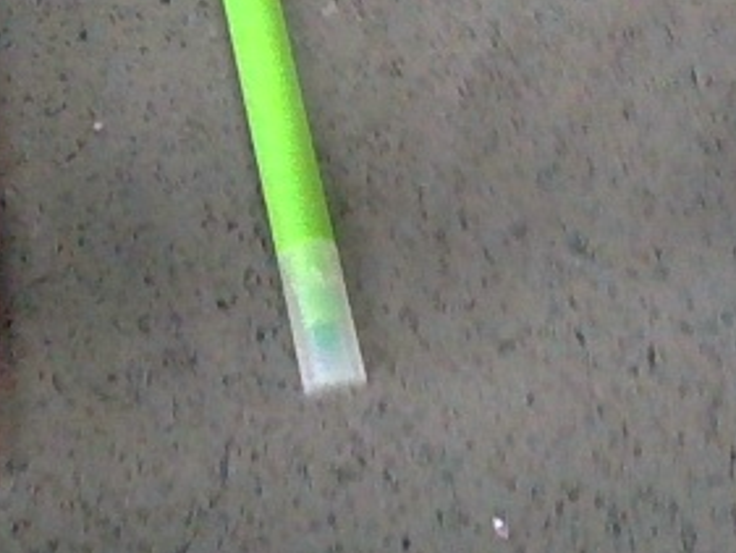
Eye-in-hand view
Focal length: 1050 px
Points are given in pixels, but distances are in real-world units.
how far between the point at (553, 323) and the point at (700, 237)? 4.6 centimetres
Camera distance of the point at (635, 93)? I'd estimate 28.7 centimetres.
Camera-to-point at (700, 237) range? Maybe 27.5 centimetres.
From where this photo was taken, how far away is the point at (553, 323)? Looks like 26.5 centimetres.
